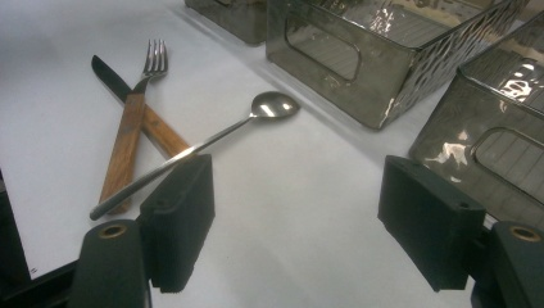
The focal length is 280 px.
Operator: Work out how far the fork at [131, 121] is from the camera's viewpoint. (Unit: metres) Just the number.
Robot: 0.206
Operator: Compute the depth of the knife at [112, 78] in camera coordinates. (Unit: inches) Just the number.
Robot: 10.3
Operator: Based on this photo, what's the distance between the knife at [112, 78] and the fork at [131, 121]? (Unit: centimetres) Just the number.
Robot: 8.6
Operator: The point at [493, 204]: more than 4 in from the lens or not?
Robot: Yes
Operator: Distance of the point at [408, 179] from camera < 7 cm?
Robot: No
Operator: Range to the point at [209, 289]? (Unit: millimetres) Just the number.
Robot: 151
